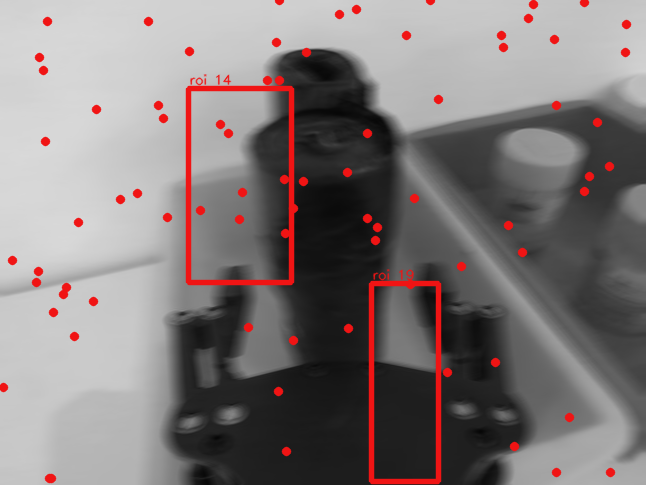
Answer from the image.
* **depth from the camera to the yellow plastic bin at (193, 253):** 288 mm
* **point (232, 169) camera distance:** 305 mm
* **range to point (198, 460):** 97 mm
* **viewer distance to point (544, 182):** 279 mm
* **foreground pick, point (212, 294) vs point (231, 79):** point (231, 79)
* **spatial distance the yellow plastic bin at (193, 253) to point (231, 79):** 123 mm
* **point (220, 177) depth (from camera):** 299 mm
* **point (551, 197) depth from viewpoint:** 290 mm
